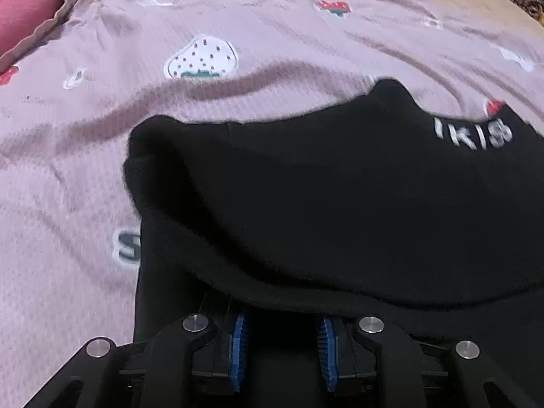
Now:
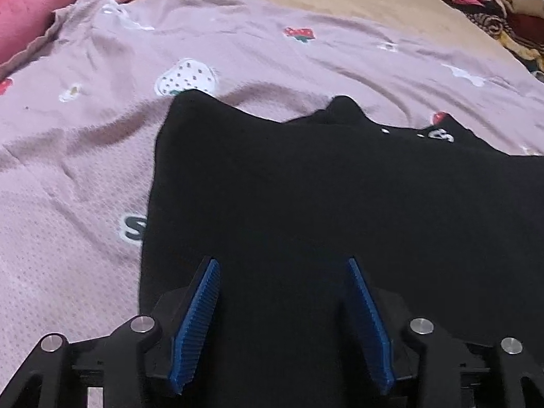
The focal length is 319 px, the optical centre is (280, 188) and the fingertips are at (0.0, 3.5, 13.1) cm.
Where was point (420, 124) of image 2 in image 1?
[474, 114]
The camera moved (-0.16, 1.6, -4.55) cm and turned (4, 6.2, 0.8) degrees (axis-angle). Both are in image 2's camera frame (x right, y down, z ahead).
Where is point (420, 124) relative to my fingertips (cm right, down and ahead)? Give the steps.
Match in image 1: (474, 114)
Lens distortion: too large to triangulate
Estimated depth ~ 31.0 cm
Right of the camera ~ 14.8 cm
Down from the camera ~ -6.7 cm
From the fingertips = (right, down, depth) - fingertips = (14.8, -6.7, 31.0) - (0.0, 3.5, 13.1) = (14.8, -10.2, 17.9) cm
Between the fingers? no
